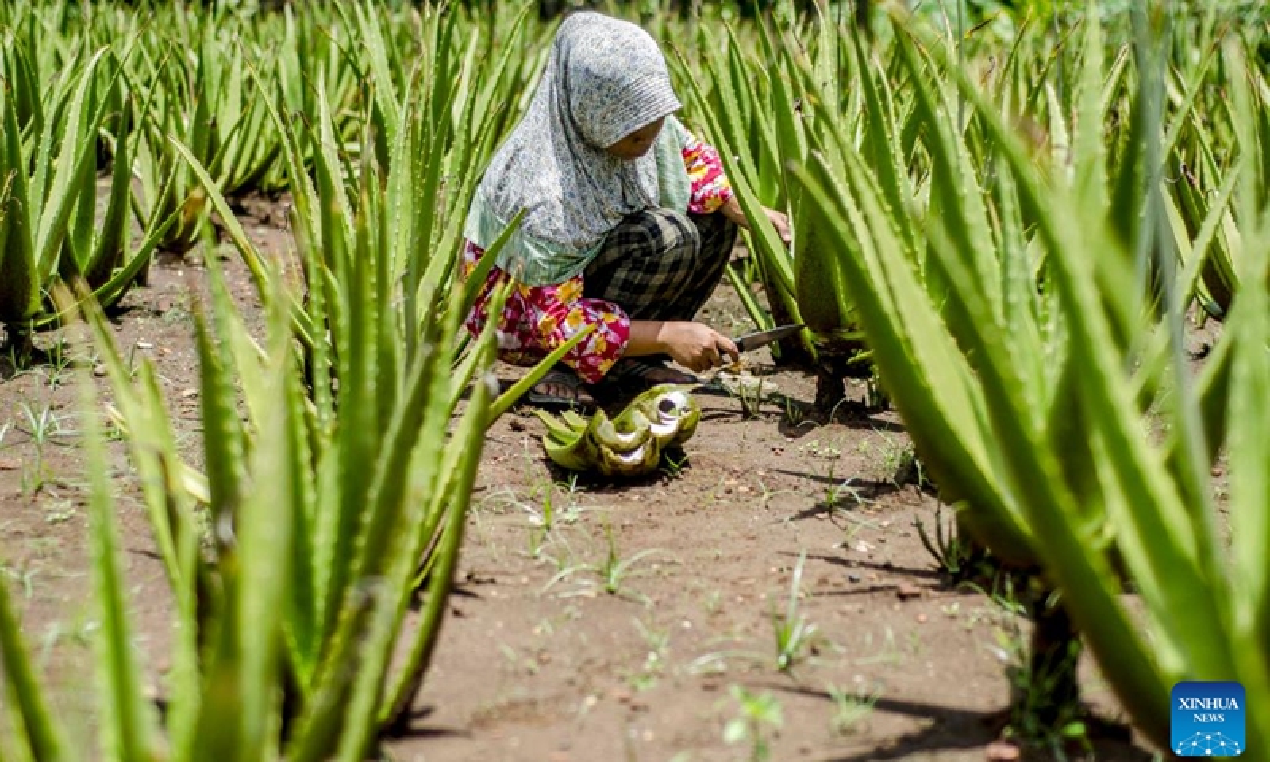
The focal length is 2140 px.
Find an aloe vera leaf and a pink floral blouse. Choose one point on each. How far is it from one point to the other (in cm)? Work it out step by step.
Aloe vera leaf: at (445, 553), depth: about 311.3 cm
Pink floral blouse: at (565, 299), depth: about 467.4 cm
Offset across the image: about 44.8 cm
Depth offset = 467.4 - 311.3 = 156.1 cm
Total distance = sqrt(offset across the image^2 + depth offset^2) = sqrt(44.8^2 + 156.1^2) = 162.4 cm
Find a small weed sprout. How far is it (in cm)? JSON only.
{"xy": [794, 626], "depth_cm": 342.9}
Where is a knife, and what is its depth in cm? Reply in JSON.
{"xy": [764, 337], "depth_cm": 463.0}
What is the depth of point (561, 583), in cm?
366.3
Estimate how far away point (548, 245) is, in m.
4.62
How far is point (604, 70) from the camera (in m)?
4.55
